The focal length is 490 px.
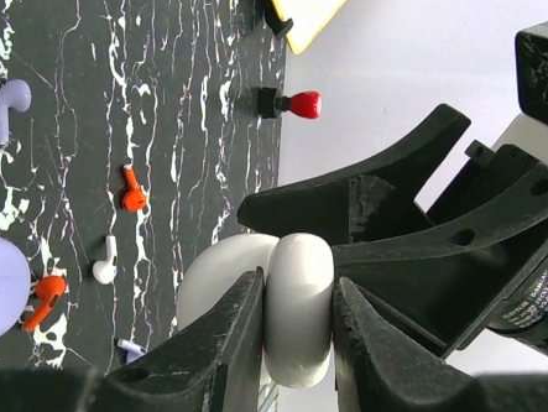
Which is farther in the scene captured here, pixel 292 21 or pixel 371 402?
pixel 292 21

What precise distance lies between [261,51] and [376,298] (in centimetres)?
50.1

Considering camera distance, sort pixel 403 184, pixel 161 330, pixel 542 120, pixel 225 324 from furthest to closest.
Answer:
pixel 161 330, pixel 403 184, pixel 542 120, pixel 225 324

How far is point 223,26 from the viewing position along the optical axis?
502 mm

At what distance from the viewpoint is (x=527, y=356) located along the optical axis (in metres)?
0.70

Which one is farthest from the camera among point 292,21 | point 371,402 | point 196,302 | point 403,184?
point 292,21

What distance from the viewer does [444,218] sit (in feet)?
0.76

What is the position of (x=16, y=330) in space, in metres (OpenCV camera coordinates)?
(-0.138, 0.067, 0.264)

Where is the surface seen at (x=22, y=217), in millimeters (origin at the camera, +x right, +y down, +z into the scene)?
(-133, 6, 264)

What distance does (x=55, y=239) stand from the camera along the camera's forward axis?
11.34 inches

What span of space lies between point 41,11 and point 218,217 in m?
0.30

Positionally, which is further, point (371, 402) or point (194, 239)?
point (194, 239)

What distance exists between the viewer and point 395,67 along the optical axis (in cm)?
74.3

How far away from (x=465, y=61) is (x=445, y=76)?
0.115ft

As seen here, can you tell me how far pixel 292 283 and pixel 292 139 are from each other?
673mm

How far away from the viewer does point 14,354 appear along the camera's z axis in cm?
26.3

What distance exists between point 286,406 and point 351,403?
32.83 inches

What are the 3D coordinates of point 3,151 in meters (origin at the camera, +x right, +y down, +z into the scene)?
(-0.134, -0.027, 0.248)

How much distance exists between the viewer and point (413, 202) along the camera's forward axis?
0.25 metres

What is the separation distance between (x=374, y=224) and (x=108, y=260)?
0.605 ft

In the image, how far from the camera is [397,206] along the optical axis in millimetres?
248

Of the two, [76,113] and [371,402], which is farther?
[76,113]

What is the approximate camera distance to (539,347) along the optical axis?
238 mm
